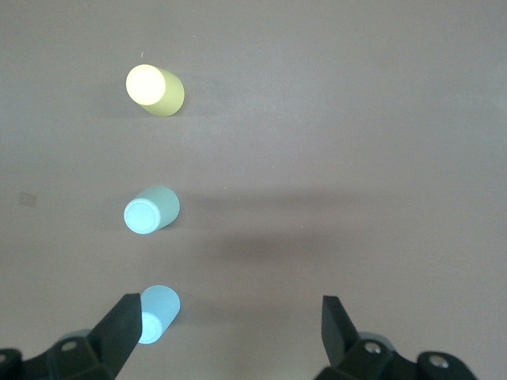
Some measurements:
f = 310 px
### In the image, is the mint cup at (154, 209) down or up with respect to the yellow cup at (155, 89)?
Down

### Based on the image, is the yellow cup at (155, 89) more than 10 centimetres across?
No

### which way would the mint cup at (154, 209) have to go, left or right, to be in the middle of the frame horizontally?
Right

